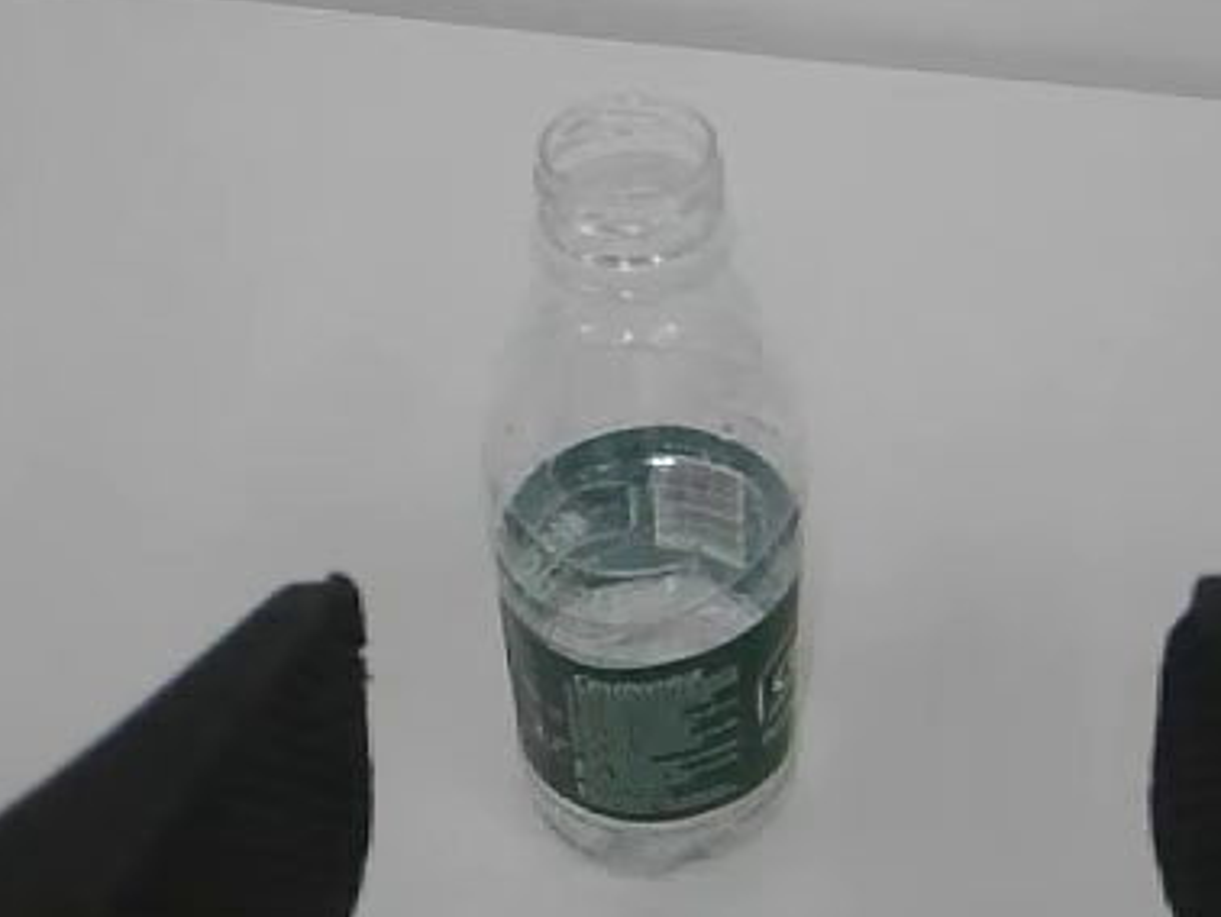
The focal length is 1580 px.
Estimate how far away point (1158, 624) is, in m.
0.39
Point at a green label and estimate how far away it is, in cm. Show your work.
Location: (644, 744)
Edges: (517, 717), (794, 699)
Span in pixels = √((794 − 517)² + (717 − 699)²) = 278 px
Actual span ≈ 5.5 cm
Distance = focal length × actual span ÷ span in pixels = 1580 × 5.5 ÷ 278 = 31.3 cm
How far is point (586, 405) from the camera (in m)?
0.26
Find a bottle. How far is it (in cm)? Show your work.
Location: (644, 469)
Edges: (487, 499), (799, 466)
Span in pixels = √((799 − 487)² + (499 − 466)²) = 314 px
Actual span ≈ 5.6 cm
Distance = focal length × actual span ÷ span in pixels = 1580 × 5.6 ÷ 314 = 28.2 cm
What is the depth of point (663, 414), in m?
0.27
